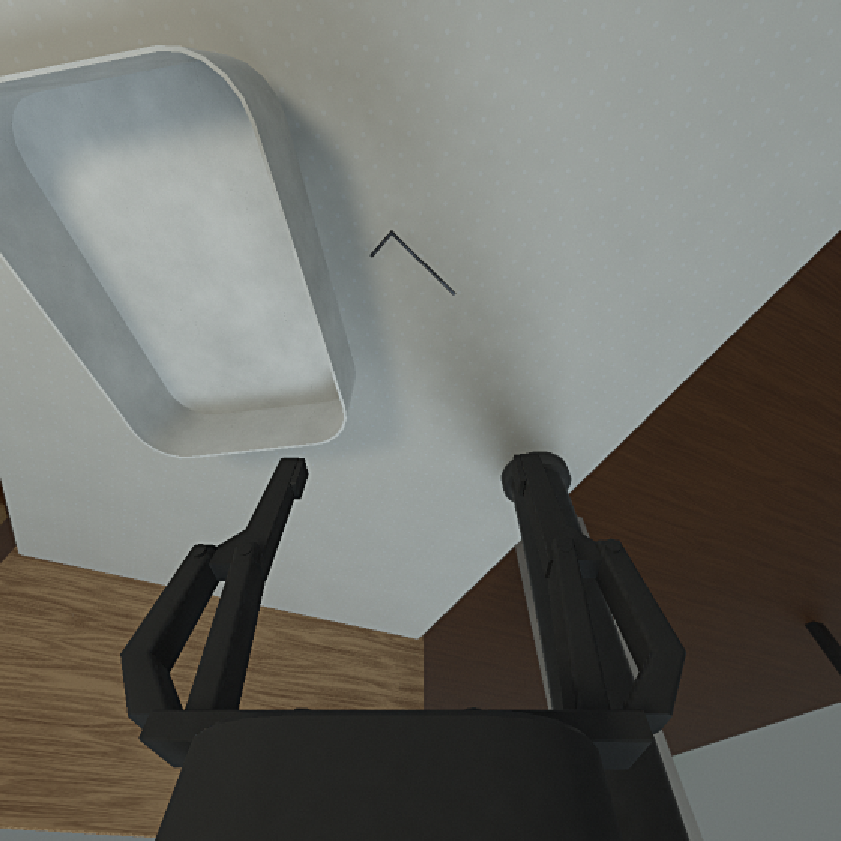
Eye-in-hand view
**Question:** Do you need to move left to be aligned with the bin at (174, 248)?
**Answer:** Yes.

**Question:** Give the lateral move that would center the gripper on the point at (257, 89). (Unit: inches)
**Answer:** left: 4.3

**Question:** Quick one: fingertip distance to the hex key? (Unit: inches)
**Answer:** 10.6

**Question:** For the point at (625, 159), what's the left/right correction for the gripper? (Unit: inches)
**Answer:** right: 6.6

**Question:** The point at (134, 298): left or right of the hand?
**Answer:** left

